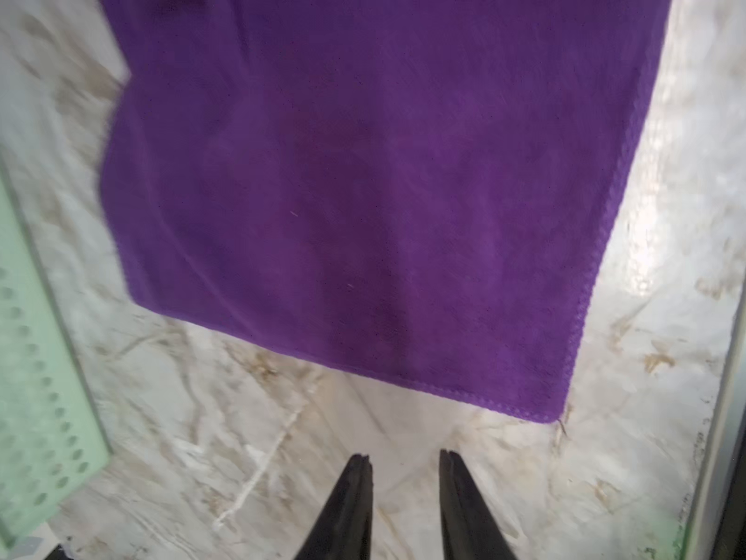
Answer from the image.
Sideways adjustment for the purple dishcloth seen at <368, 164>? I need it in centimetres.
About 1.8 cm to the left.
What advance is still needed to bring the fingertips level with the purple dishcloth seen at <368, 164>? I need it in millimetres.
Still 84 mm.
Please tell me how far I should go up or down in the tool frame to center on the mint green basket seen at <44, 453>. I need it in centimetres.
The TCP, moving up or down in gripper coordinates to center on the mint green basket seen at <44, 453>, needs to go 13.6 cm down.
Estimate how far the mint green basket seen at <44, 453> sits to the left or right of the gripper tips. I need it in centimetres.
For the mint green basket seen at <44, 453>: 29.3 cm to the left.
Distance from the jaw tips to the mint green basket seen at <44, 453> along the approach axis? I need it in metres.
About 0.106 m along the axis.
